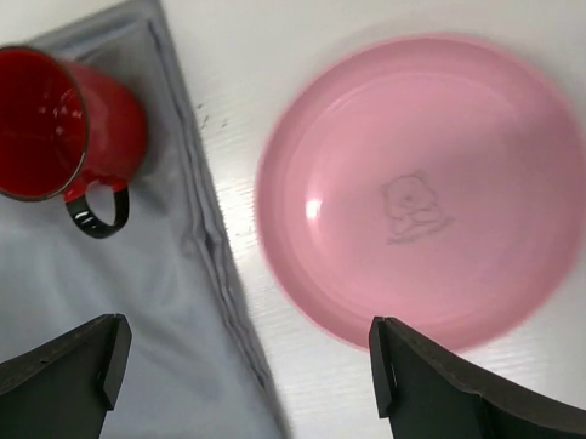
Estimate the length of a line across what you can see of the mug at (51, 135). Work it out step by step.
Actual size ≈ 9.0 cm
Edge pixels: (21, 200), (85, 65)
Size in the image = √((85 − 21)² + (200 − 65)²) = 149 px
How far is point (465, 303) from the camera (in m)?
0.322
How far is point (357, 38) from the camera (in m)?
0.305
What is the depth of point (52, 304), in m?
0.389
